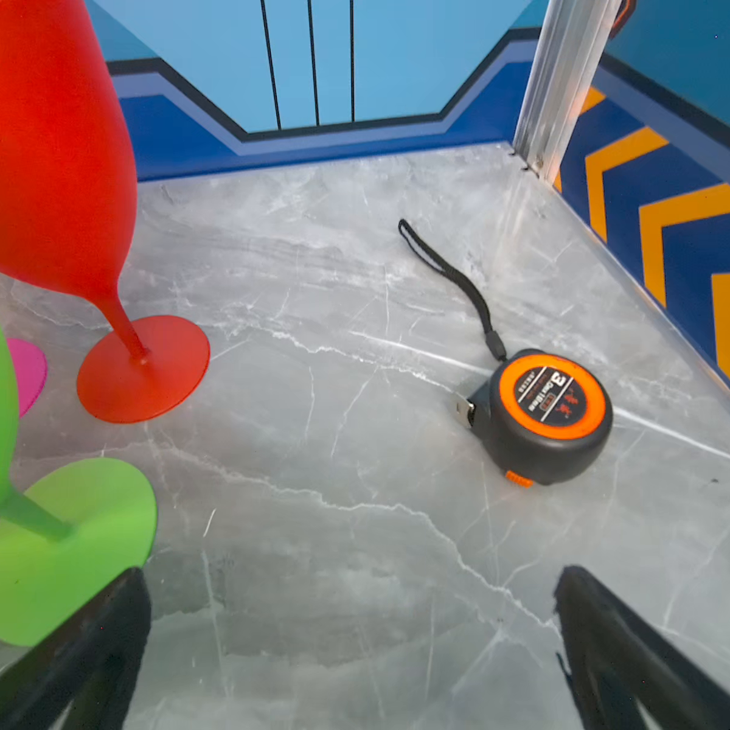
Are my finger tips less than 6 cm off from the tape measure near (544, 414)?
no
